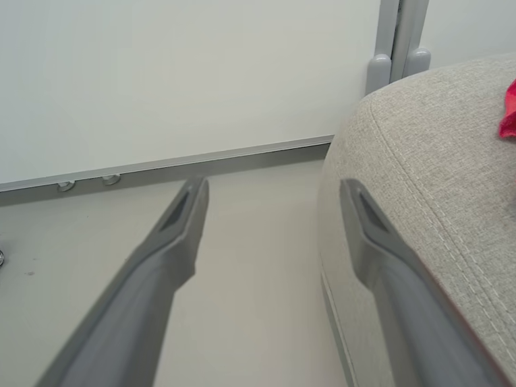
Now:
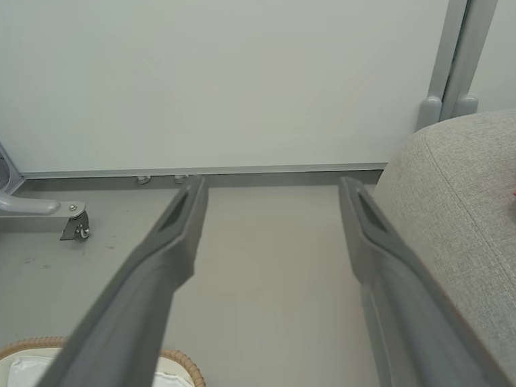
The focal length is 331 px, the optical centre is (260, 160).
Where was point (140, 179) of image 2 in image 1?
[62, 185]
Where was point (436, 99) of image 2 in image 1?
[384, 57]
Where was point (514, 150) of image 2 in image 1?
[484, 115]
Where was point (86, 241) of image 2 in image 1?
[0, 270]
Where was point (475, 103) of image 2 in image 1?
[427, 57]
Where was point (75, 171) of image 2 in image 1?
out of view
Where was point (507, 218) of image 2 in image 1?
[487, 217]
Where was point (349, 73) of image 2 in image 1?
[282, 35]
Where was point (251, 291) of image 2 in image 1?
[197, 304]
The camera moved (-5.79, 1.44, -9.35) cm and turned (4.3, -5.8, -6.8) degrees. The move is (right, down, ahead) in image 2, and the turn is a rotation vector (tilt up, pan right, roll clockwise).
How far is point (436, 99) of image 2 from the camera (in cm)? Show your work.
Same point in image 1: (384, 57)
Lens distortion: small
With the camera's turn undone = (384, 57) rotated by (-4.3, 5.8, 6.8) degrees = (431, 97)
Shift in x = 431 - 436 = -5 px, too small to triangulate
Depth ~ 63.3 cm
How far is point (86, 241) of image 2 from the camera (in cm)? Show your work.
Same point in image 1: (0, 270)
Lens distortion: too large to triangulate
Depth ~ 72.3 cm
